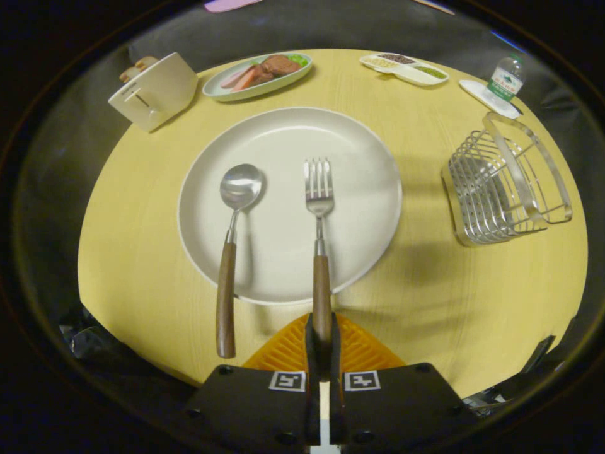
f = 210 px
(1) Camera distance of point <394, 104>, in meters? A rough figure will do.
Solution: 0.23 meters
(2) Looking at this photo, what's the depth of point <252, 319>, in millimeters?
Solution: 167 millimeters
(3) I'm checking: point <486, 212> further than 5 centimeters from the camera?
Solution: Yes
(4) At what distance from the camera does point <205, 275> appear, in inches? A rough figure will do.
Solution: 6 inches
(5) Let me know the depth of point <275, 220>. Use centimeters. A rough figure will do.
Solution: 19 centimeters
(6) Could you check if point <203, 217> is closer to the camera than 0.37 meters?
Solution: Yes
